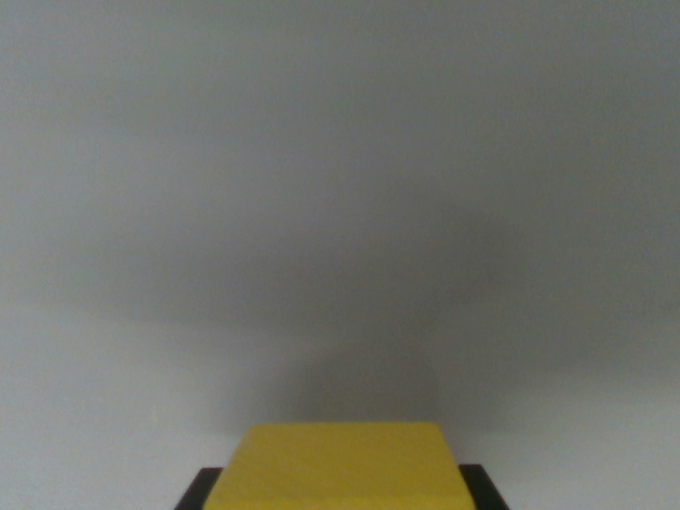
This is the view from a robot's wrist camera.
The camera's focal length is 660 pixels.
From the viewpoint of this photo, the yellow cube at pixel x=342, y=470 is 5 inches away.
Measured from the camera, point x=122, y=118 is 6 inches away.
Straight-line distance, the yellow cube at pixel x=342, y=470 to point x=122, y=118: 4 inches.
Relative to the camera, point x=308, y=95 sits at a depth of 6 inches.
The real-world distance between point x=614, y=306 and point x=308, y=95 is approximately 4 inches.
